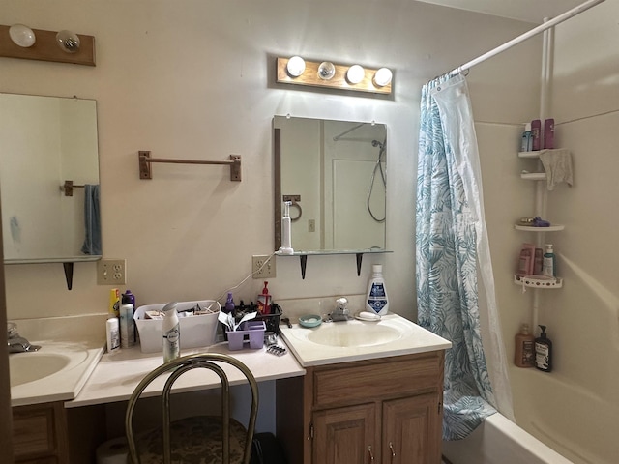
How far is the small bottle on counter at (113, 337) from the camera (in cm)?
148.8
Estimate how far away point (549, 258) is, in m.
2.133
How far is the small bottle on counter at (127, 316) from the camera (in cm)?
153.8
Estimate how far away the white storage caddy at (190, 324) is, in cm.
154.1
